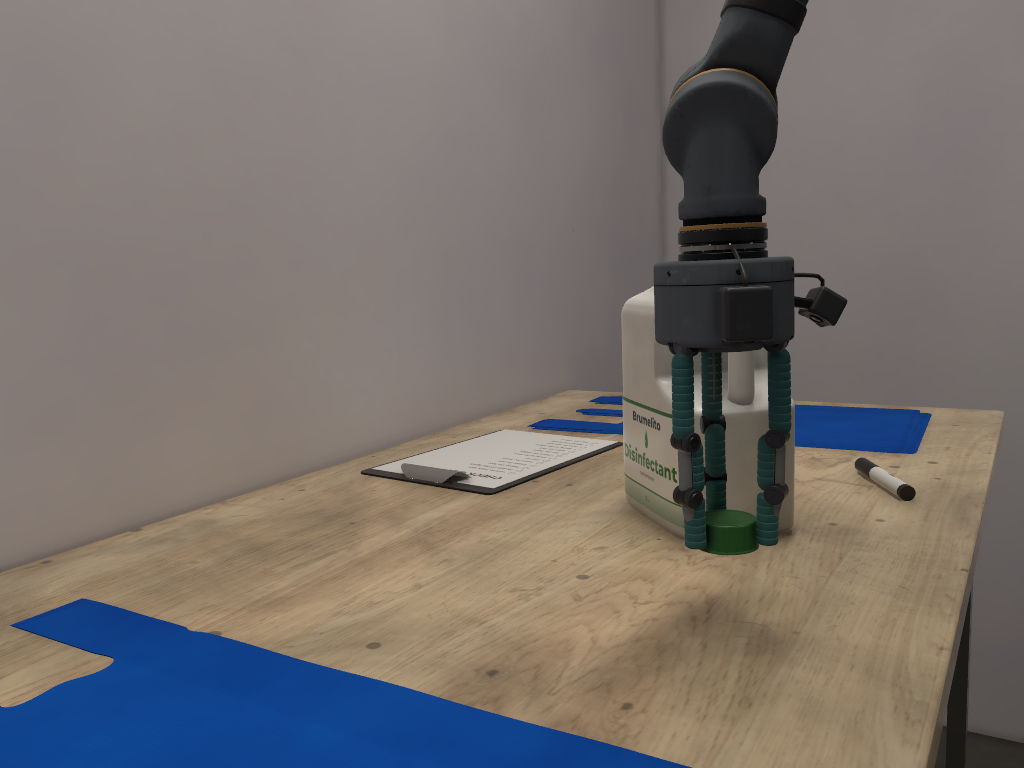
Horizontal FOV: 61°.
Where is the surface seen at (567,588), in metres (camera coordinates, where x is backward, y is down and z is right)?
(-0.734, 0.172, 0.047)

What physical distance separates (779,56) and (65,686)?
0.65 m

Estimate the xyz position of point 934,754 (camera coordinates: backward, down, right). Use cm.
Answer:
(-50.5, 21.5, 24.5)

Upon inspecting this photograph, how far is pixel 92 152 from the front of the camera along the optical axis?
90.0 cm

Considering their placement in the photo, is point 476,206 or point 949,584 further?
point 476,206

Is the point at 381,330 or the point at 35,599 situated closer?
the point at 35,599

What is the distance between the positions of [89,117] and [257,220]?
0.24 meters

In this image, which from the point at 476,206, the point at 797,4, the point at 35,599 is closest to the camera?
the point at 797,4

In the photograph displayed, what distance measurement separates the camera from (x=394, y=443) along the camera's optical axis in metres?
1.34

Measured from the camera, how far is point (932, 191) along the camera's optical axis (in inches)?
75.55

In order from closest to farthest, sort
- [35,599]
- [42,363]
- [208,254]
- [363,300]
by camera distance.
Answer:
1. [35,599]
2. [42,363]
3. [208,254]
4. [363,300]

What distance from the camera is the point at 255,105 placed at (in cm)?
108.2

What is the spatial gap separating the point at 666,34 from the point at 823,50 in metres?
0.39

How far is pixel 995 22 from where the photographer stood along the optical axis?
1815 millimetres

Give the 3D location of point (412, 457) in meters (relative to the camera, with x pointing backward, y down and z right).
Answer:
(-1.232, 0.104, -0.141)

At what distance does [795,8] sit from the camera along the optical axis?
0.58 m

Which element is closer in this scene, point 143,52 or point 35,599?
point 35,599

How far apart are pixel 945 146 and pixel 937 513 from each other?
1.29 meters

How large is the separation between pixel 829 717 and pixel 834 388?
168.6 cm

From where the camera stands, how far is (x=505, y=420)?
59.50 inches

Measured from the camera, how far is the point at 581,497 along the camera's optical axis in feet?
3.31

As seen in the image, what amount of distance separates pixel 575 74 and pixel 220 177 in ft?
3.24

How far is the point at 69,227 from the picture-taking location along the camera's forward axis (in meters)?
0.88
